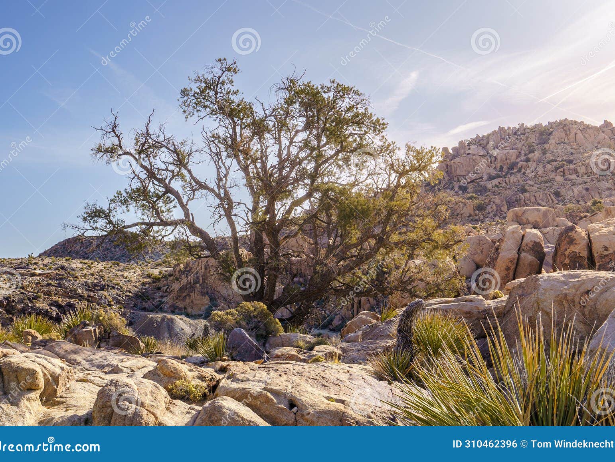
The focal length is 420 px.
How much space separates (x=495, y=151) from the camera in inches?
2942

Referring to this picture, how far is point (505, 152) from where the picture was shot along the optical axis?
235 feet

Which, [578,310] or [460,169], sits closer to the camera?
[578,310]

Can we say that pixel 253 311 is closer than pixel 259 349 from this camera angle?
No

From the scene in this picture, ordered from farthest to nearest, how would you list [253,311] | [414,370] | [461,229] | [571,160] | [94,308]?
[571,160], [94,308], [461,229], [253,311], [414,370]

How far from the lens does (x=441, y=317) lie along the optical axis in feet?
32.6

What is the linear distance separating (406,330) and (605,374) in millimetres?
5196

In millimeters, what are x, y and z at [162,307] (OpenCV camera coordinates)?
(-9925, 5246, 28763)

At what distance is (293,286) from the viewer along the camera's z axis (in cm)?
1861

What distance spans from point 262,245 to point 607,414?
15.8 meters

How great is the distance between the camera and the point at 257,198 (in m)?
17.7

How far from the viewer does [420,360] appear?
8.26m

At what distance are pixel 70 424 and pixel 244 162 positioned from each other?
1424 centimetres

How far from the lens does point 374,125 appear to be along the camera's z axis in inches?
741

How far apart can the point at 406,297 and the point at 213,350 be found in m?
12.5

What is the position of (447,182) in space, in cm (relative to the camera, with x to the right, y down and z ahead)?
(2261, -787, 6795)

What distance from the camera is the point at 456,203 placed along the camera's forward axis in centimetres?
2193

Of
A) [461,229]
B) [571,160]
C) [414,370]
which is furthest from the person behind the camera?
[571,160]

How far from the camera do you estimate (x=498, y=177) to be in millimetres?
65726

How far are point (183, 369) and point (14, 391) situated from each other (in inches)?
89.1

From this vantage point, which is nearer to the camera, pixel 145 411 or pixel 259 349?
pixel 145 411

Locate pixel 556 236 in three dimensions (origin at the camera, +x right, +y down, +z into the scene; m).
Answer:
(16.22, 0.38, 27.52)

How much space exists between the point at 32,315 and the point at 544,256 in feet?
82.2
